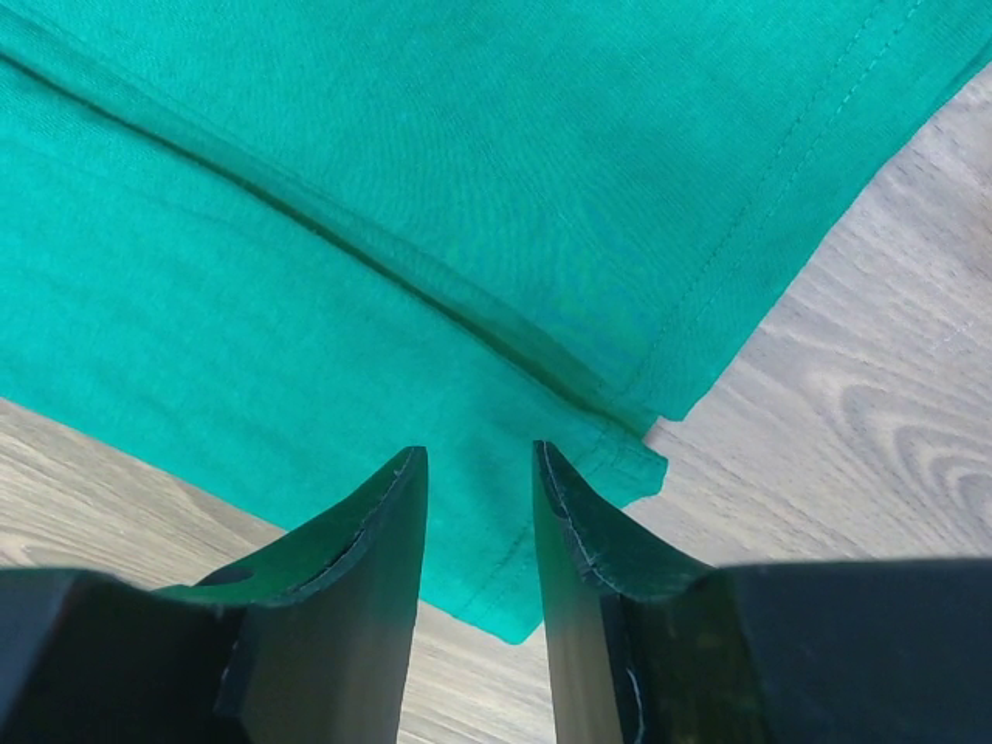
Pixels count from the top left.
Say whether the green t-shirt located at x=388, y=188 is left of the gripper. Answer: Yes
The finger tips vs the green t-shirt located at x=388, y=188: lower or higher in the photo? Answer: Lower
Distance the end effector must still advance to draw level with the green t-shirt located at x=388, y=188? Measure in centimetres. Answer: 5 centimetres
